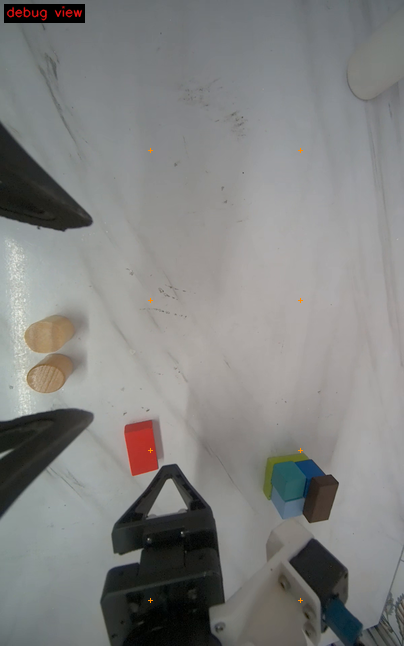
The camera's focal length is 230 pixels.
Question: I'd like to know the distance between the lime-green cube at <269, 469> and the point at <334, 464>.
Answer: 4.8 inches

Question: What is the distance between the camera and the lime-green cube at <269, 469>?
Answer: 13.1 inches

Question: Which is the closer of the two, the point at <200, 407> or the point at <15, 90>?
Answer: the point at <15, 90>

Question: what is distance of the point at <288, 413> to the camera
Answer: 12.9 inches

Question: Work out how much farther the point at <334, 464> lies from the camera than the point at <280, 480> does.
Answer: 2.8 inches

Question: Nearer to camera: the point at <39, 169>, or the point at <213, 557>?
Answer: the point at <39, 169>

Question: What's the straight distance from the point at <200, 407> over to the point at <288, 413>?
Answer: 4.9 inches

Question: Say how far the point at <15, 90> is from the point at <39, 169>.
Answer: 8.3 inches

